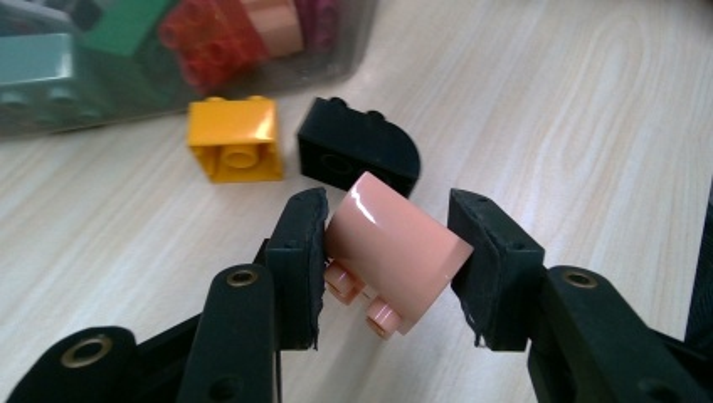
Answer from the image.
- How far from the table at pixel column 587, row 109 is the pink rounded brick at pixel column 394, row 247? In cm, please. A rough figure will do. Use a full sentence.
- A straight line from the pink rounded brick at pixel column 394, row 247 to the table at pixel column 587, row 109 would be 16 centimeters long.
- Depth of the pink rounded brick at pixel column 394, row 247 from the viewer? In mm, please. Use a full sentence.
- The depth of the pink rounded brick at pixel column 394, row 247 is 90 millimeters.
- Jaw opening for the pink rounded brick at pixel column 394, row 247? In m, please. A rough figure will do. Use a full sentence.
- The pink rounded brick at pixel column 394, row 247 is approximately 0.03 meters in width.
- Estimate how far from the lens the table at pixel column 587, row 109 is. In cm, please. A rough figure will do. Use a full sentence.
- The table at pixel column 587, row 109 has a depth from the camera of 19 centimeters.
